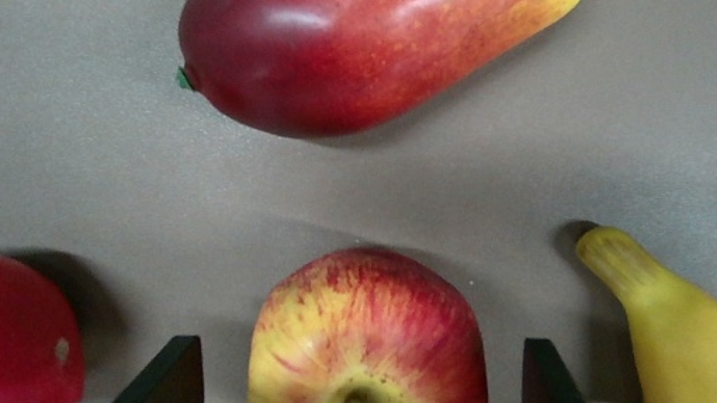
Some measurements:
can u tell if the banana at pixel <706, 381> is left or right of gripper Right!
